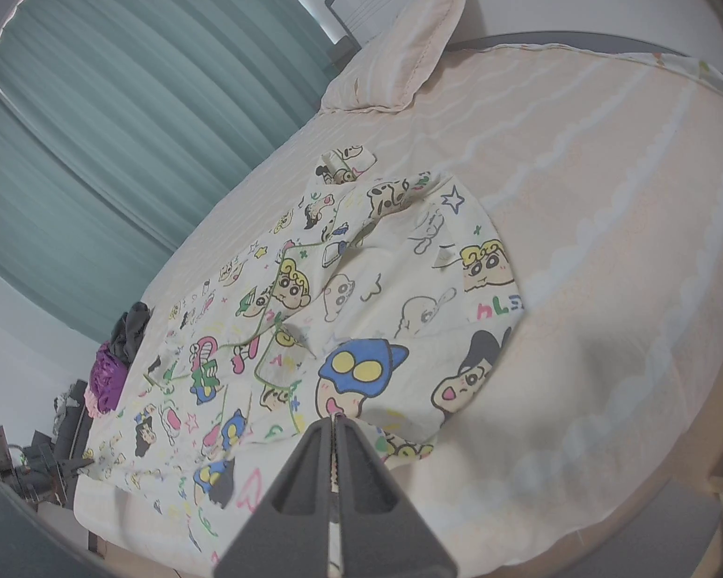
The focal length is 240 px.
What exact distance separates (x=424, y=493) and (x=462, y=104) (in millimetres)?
451

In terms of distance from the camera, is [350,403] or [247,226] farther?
[247,226]

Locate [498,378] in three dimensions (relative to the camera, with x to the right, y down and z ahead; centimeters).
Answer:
(7.3, 4.6, 11.6)

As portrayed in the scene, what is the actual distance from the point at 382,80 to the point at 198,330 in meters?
0.620

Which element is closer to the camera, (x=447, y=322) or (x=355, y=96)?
(x=447, y=322)

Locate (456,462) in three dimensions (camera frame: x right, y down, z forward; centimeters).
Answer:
(4.9, 8.4, 10.0)

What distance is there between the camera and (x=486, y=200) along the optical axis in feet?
0.598

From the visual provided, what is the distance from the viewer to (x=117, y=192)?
1.058m

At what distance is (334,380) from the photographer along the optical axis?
0.116 meters

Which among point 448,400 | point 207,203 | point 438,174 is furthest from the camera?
point 207,203

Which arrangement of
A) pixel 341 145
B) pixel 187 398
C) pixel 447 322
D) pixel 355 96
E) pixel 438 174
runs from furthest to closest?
pixel 355 96
pixel 341 145
pixel 187 398
pixel 438 174
pixel 447 322

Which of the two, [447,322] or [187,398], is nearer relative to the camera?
[447,322]

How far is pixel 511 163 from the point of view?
0.193 metres

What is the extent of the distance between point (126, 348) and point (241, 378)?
698 millimetres

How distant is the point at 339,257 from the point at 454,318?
12.3 cm

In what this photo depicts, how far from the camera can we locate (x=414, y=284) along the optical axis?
0.559ft

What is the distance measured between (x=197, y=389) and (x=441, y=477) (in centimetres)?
25.6

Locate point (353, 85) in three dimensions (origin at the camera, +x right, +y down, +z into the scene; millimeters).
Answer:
(-4, -552, 544)

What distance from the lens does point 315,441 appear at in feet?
0.232

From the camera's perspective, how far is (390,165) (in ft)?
0.972

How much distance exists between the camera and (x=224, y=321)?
0.294 metres

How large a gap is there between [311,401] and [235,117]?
1673 millimetres

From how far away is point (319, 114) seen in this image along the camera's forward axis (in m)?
0.922
